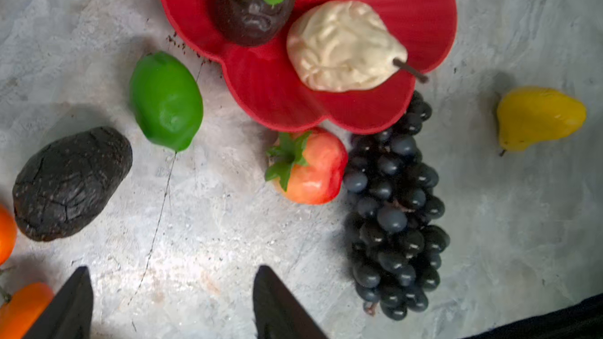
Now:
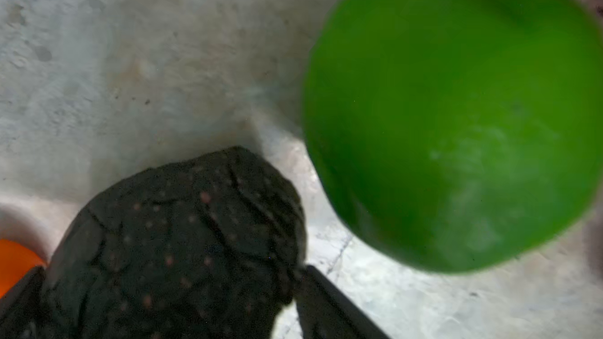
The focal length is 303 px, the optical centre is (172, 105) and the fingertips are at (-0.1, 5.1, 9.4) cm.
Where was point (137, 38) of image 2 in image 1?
[67, 89]
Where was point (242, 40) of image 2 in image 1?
[110, 87]
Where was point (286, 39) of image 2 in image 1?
[126, 86]
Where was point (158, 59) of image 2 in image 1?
[77, 97]
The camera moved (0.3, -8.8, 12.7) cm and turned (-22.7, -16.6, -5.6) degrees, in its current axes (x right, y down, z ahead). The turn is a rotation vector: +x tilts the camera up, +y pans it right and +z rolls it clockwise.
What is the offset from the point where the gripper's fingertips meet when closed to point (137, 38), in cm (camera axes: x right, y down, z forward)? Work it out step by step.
Same point in image 1: (67, 89)
Lens distortion: small
Corrected for the turn = (67, 89) rotated by (22.7, 16.6, 5.6) degrees = (162, -44)
Parallax in y = -44 - 38 = -82 px
Pixels from centre = -44 - 105 = -149 px
Depth = (focal length × move down - pixels from centre × move ahead) / parallax = (303 × (-8.8) - (-149) × 12.7) / (-82) = (-2666.4 - (-1892.3)) / (-82) = -774.1 / (-82) = 9.4 cm
Right of the camera = (x - centre x) × depth / focal length = (137 - 172) × 9.4 / 303 = -1.1 cm
Down from the camera = (y - centre y) × depth / focal length = (38 - 105) × 9.4 / 303 = -2.1 cm
Offset = (right, down, depth) - fingertips = (-1.1, -2.1, 9.4) - (-0.1, 5.1, 9.4) = (-1.0, -7.2, 0.0) cm
Would closing now pinch that exact spot? no
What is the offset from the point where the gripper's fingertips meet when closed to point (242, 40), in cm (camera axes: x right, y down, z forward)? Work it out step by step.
Same point in image 1: (110, 87)
Lens distortion: small
Corrected for the turn = (110, 87) rotated by (22.7, 16.6, 5.6) degrees = (206, -45)
Parallax in y = -45 - 40 = -85 px
Pixels from centre = -45 - 105 = -150 px
Depth = (focal length × move down - pixels from centre × move ahead) / parallax = (303 × (-8.8) - (-150) × 12.7) / (-85) = (-2666.4 - (-1905)) / (-85) = -761.4 / (-85) = 9.0 cm
Right of the camera = (x - centre x) × depth / focal length = (242 - 172) × 9.0 / 303 = 2.1 cm
Down from the camera = (y - centre y) × depth / focal length = (40 - 105) × 9.0 / 303 = -1.9 cm
Offset = (right, down, depth) - fingertips = (2.1, -1.9, 9.0) - (-0.1, 5.1, 9.4) = (2.2, -7.0, -0.4) cm
Would closing now pinch that exact spot? no
